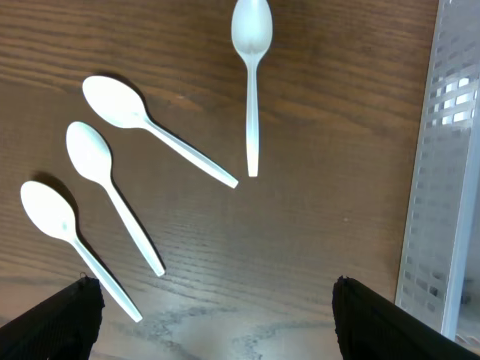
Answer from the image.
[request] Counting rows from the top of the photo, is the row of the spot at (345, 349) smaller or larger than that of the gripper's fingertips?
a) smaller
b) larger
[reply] b
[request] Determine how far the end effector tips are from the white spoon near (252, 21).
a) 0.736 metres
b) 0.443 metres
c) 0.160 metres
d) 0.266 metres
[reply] d
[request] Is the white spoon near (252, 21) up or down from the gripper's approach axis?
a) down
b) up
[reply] b
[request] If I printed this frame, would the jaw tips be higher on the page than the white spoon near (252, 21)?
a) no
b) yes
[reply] a
